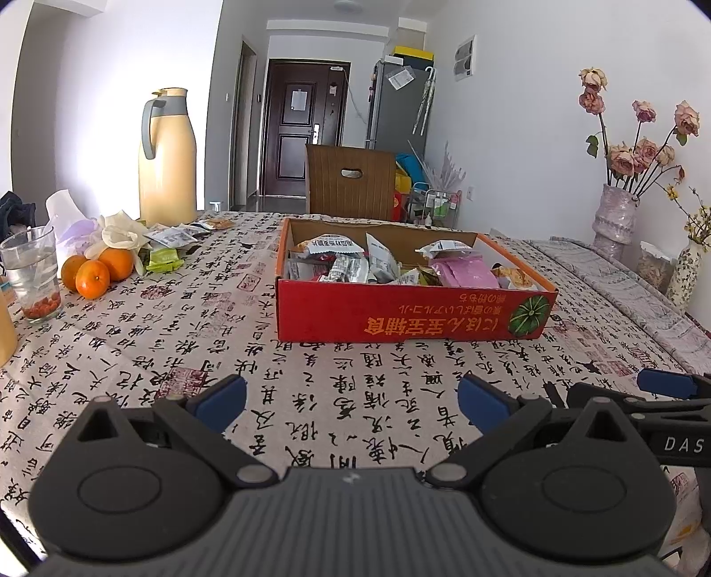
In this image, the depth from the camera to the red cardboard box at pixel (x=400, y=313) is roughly 0.330 meters.
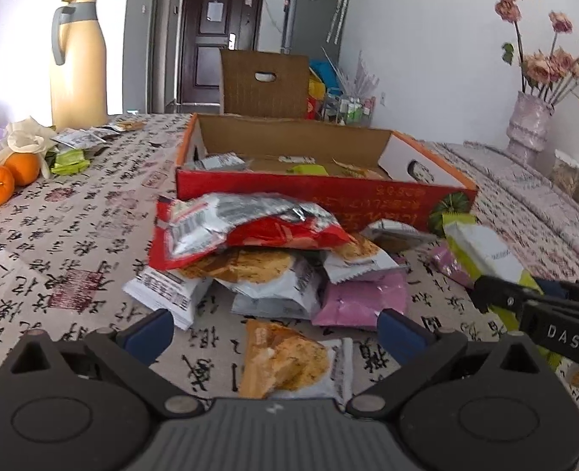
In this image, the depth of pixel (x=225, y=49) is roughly 1.103 meters.
